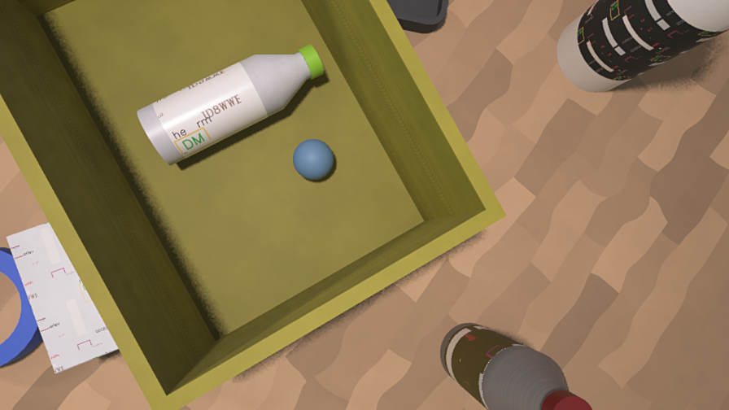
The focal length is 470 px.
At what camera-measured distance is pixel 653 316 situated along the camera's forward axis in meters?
0.521

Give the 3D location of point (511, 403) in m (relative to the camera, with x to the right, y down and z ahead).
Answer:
(0.105, 0.142, 0.339)

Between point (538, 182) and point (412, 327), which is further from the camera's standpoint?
point (538, 182)

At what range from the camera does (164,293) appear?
0.388 metres

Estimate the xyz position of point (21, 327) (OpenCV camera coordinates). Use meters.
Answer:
(-0.301, 0.107, 0.415)

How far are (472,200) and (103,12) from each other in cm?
40.4

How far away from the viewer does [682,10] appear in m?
0.372

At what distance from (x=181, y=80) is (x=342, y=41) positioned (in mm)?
169

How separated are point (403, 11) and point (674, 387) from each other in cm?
50.4

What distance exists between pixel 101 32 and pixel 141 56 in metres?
0.044

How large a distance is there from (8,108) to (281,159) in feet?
0.756

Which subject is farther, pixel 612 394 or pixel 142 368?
pixel 612 394

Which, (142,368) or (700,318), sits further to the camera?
(700,318)

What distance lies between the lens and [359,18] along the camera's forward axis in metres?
0.364

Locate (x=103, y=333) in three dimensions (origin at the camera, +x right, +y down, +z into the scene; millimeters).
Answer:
(-208, 103, 377)

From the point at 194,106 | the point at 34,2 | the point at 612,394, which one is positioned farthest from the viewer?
the point at 612,394

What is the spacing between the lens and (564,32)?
20.67 inches

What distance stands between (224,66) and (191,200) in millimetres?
139

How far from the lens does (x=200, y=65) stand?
0.475 meters

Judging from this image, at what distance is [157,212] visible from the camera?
45.8cm

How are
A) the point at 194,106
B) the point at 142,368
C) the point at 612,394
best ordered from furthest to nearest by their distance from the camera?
the point at 612,394, the point at 194,106, the point at 142,368

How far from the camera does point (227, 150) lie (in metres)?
0.472

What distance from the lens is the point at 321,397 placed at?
0.467 m
